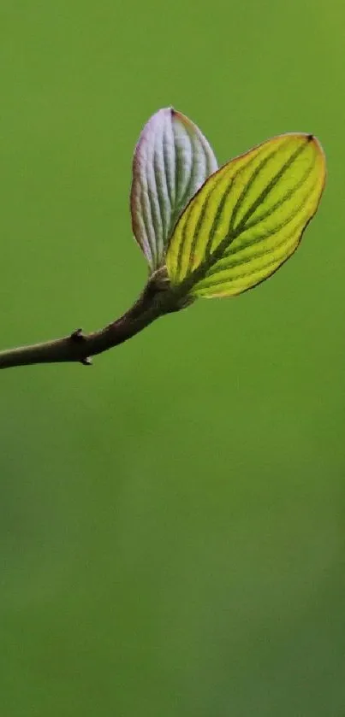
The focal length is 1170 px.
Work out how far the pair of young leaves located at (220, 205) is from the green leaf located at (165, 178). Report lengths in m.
About 0.019 meters.
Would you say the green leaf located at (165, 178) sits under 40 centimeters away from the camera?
Yes.
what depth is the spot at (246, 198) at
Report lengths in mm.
About 185 millimeters.
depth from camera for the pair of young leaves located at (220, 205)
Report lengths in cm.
About 18.6 centimeters.
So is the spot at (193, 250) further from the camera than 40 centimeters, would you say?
No.
